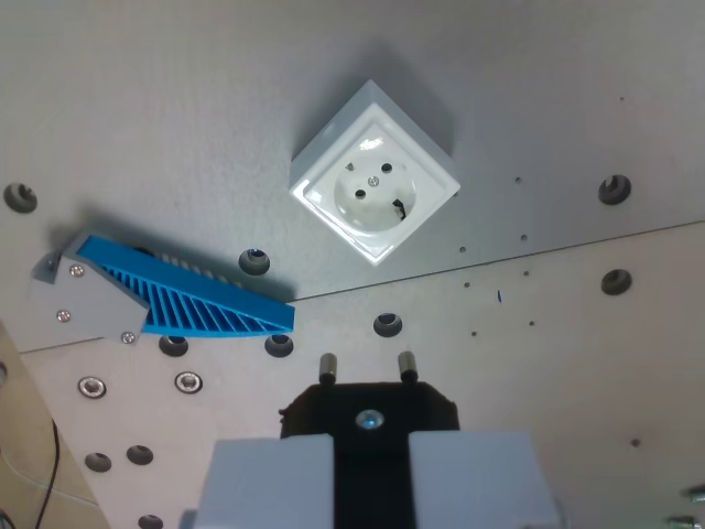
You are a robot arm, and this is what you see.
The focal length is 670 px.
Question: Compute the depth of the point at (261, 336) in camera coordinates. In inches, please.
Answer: 16.5 inches

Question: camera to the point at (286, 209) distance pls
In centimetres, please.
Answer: 37.8 centimetres

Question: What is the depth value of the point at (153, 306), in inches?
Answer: 14.6 inches

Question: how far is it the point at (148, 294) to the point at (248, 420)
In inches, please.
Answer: 4.8 inches

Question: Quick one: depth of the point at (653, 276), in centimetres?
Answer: 40.1 centimetres

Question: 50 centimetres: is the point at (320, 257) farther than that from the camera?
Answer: No

